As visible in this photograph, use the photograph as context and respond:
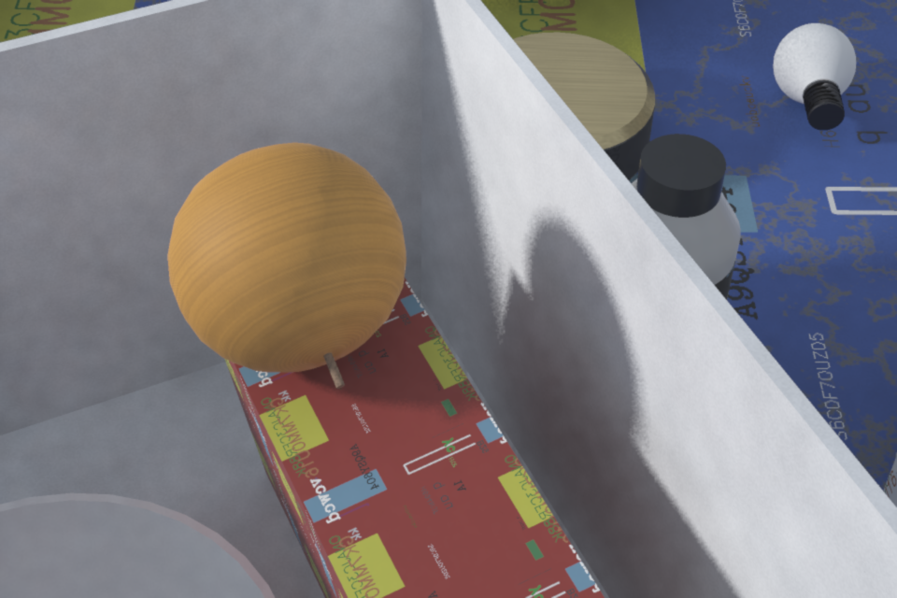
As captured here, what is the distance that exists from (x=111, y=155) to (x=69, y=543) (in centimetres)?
13.0

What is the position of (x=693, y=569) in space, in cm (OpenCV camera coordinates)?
(7.2, 8.0, 43.3)

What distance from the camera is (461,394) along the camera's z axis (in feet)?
1.410

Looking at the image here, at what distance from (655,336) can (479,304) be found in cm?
13.8

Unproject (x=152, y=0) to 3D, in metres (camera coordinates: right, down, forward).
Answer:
(-0.151, -0.152, 0.749)

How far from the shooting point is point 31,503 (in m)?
0.486

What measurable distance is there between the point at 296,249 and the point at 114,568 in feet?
0.524

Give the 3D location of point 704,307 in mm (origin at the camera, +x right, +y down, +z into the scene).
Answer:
(66, 2, 376)

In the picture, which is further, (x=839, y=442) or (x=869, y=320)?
(x=869, y=320)

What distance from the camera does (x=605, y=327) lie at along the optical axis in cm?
43.9

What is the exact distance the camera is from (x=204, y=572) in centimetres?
48.1

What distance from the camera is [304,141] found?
20.37 inches

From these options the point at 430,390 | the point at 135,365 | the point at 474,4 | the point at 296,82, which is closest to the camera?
the point at 430,390

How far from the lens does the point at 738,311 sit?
1.984 feet

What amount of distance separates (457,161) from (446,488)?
14.5cm

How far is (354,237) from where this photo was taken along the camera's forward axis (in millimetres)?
399

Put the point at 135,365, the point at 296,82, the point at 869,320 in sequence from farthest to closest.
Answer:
the point at 869,320, the point at 135,365, the point at 296,82

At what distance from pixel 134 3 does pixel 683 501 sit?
447mm

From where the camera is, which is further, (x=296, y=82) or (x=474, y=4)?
(x=296, y=82)

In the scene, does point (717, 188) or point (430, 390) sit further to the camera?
point (717, 188)

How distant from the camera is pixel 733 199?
0.652m

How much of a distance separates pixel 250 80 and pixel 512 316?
0.393 feet

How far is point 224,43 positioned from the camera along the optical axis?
0.474 metres
